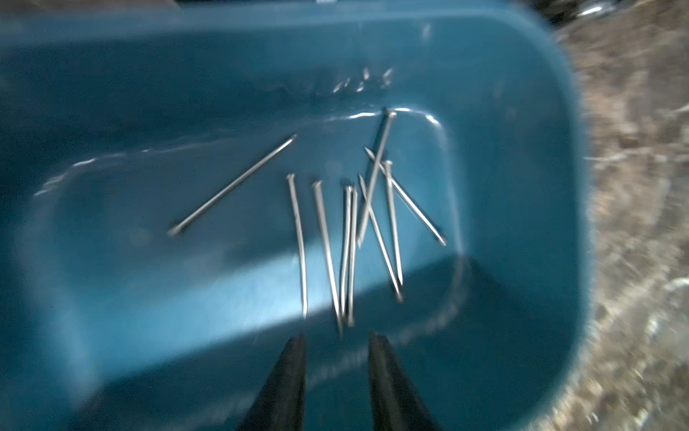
Can you tell me the distance from the gripper's fingers to the teal storage box at (522, 157), in cm?

11.5

